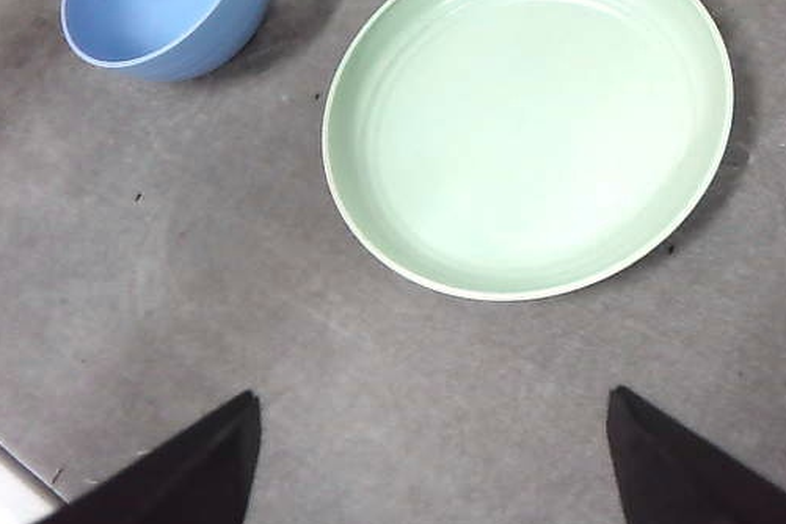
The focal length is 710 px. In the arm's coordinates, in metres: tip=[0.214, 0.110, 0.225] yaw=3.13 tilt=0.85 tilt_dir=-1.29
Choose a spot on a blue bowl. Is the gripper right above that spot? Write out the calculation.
Blue bowl: pixel (163, 10)
Going straight down, the gripper lands at: (578, 509)
Offset right in the picture ≈ -0.233 m
Offset up in the picture ≈ 0.297 m
Picture right, in the arm's axes = (cos(yaw), sin(yaw)) = (cos(3.13), sin(3.13)) = (-1.000, 0.012)
Picture up, in the arm's axes = (-sin(yaw), cos(yaw)) = (-0.012, -1.000)
Move = offset right * picture right + offset up * picture up = -0.233 * (-1.000, 0.012) + 0.297 * (-0.012, -1.000) = (0.229, -0.300) m
Target = tip + move = (0.214, 0.110) + (0.229, -0.300) = (0.443, -0.190) m
Distance to move = sqrt(0.229^2 + (-0.300)^2) = 0.377 m
Lined up (within 0.02 m)? 0.377 >= 0.02, so no
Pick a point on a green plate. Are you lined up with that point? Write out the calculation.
Green plate: pixel (526, 120)
Going straight down, the gripper lands at: (578, 509)
Offset right in the picture ≈ -0.010 m
Offset up in the picture ≈ 0.188 m
Picture right, in the arm's axes = (cos(yaw), sin(yaw)) = (cos(3.13), sin(3.13)) = (-1.000, 0.012)
Picture up, in the arm's axes = (-sin(yaw), cos(yaw)) = (-0.012, -1.000)
Move = offset right * picture right + offset up * picture up = -0.010 * (-1.000, 0.012) + 0.188 * (-0.012, -1.000) = (0.008, -0.188) m
Target = tip + move = (0.214, 0.110) + (0.008, -0.188) = (0.222, -0.078) m
Distance to move = sqrt(0.008^2 + (-0.188)^2) = 0.188 m
Lined up (within 0.02 m)? 0.188 >= 0.02, so no
